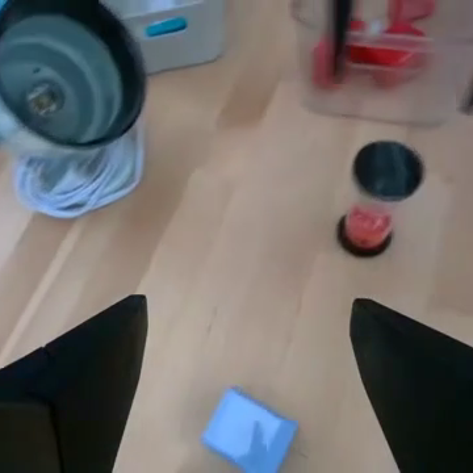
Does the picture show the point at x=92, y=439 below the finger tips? Yes.
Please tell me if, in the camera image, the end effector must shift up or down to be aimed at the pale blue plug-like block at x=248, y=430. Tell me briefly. Looks like down.
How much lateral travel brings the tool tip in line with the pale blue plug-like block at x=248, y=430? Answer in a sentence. That's 0.018 m right.
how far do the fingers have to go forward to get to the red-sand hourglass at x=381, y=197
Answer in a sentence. The red-sand hourglass at x=381, y=197 is 0.173 m ahead.
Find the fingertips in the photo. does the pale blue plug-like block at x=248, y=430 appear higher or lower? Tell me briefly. In the photo, the pale blue plug-like block at x=248, y=430 appears lower than the fingertips.
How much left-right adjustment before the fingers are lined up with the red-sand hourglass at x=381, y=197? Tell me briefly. 0.102 m right or so.
